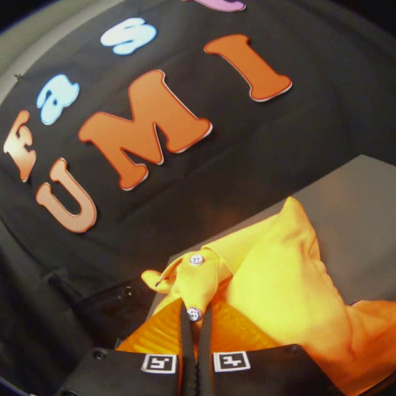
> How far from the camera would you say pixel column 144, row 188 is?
Around 65.6 cm.
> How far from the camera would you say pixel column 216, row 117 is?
Around 54.9 cm.
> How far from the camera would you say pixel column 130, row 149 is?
Around 60.7 cm.
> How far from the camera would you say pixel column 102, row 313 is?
Around 87.5 cm.
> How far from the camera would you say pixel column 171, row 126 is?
Around 56.8 cm.
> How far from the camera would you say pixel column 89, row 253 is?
Around 85.2 cm.
